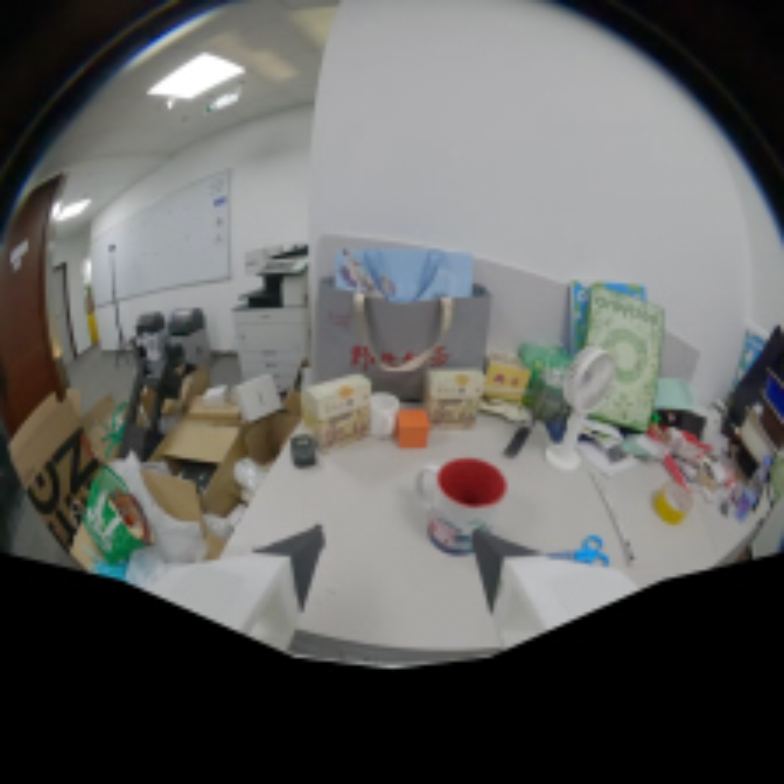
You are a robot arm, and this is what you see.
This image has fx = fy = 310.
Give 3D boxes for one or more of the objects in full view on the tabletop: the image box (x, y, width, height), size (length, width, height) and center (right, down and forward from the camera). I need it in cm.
- red and white mug: [416, 458, 92, 98]; [13.5, 9.1, 9.2]; [7.0, 13.3, 35.7] cm

